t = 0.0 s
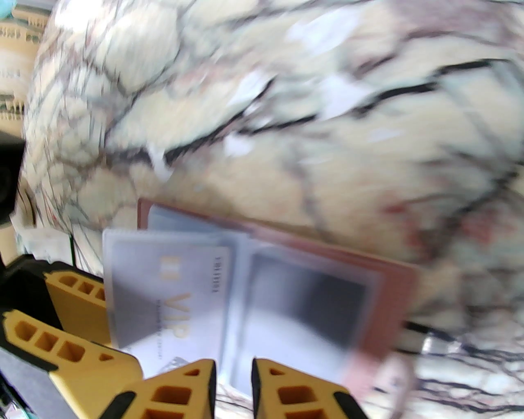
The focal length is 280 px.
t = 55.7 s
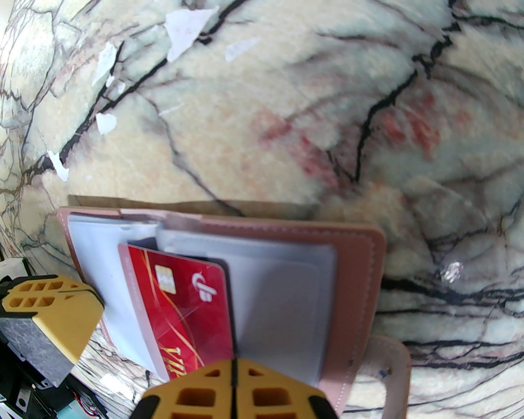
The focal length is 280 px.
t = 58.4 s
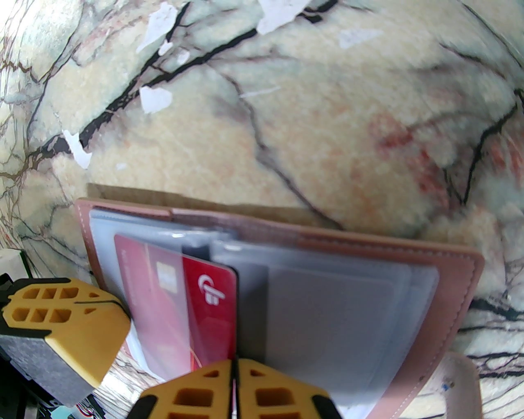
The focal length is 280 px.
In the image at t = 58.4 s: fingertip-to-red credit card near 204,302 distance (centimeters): 2.2
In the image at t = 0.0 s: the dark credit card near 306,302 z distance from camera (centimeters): 10.8
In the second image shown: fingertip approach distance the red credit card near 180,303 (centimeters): 1.6
